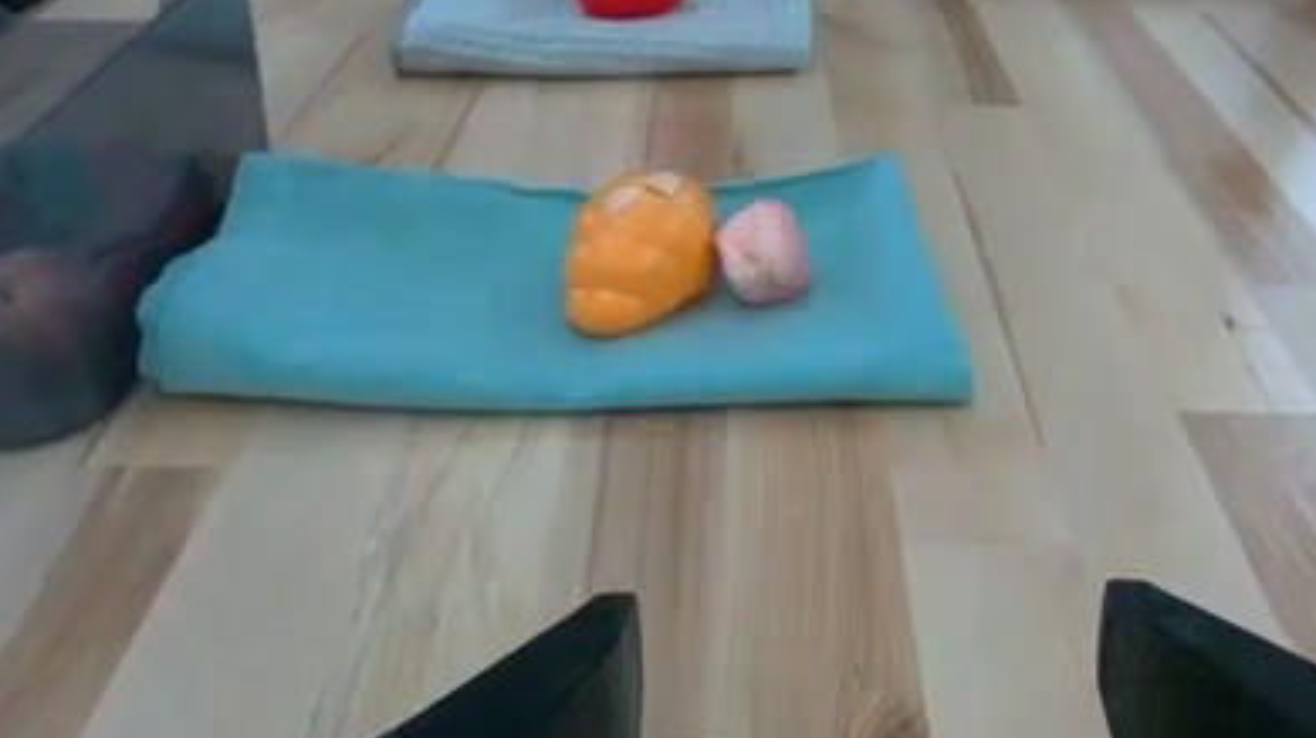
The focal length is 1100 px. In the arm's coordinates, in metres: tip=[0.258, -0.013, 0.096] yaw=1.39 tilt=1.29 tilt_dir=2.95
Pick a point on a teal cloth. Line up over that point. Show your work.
Teal cloth: at (353, 316)
Going straight down, the gripper lands: below the picture
Offset right in the picture: about -0.127 m
Offset up in the picture: about 0.204 m
Picture right, in the arm's axes = (cos(yaw), sin(yaw)) = (cos(1.39), sin(1.39)) = (0.180, 0.984)
Picture up, in the arm's axes = (-sin(yaw), cos(yaw)) = (-0.984, 0.180)
Move = offset right * picture right + offset up * picture up = -0.127 * (0.180, 0.984) + 0.204 * (-0.984, 0.180) = (-0.224, -0.088) m
New position = tip + move = (0.258, -0.013) + (-0.224, -0.088) = (0.034, -0.101) m
Distance to move = sqrt((-0.224)^2 + (-0.088)^2) = 0.241 m
Lined up before moving (within 0.02 m)? 0.241 >= 0.02, so no
